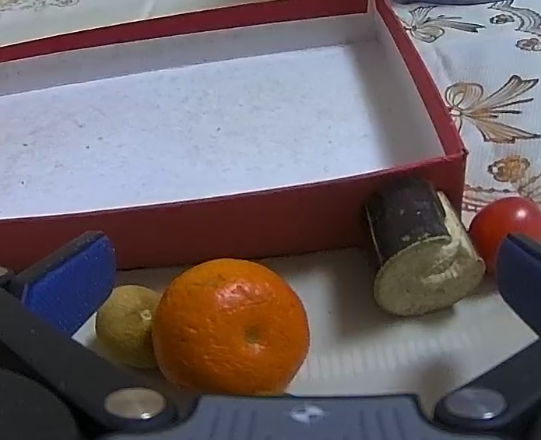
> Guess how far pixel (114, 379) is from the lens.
~0.068 m
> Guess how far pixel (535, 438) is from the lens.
~0.054 m
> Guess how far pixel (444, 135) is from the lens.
~0.212 m
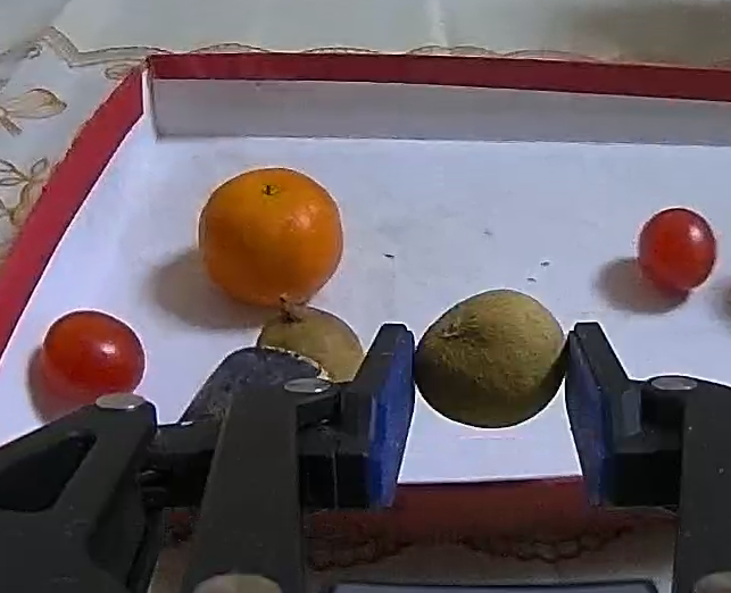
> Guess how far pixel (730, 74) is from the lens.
~0.315 m
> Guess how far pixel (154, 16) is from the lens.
~0.433 m
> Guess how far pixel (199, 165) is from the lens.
~0.316 m
